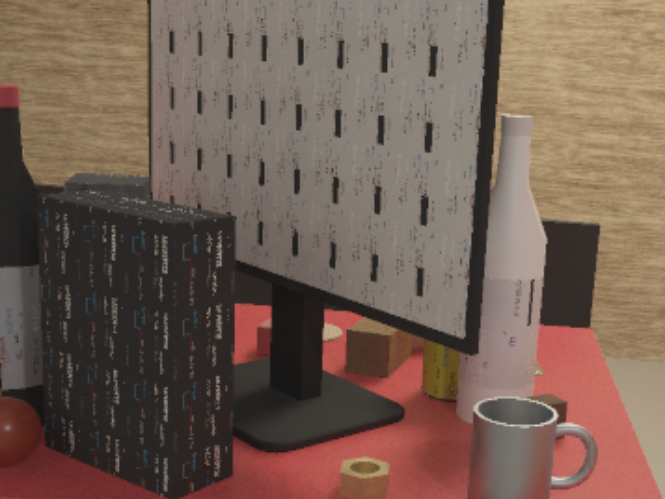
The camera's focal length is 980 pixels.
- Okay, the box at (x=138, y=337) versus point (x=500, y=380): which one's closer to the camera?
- the box at (x=138, y=337)
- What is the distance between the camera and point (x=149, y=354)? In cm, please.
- 77.3 centimetres
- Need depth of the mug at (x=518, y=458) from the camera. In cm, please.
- 73.6 centimetres
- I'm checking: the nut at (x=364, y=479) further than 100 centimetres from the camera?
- no
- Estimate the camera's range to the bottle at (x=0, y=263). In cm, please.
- 88.4 centimetres
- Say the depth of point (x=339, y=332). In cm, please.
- 125.0 centimetres
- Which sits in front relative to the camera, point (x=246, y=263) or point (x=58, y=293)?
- point (x=58, y=293)
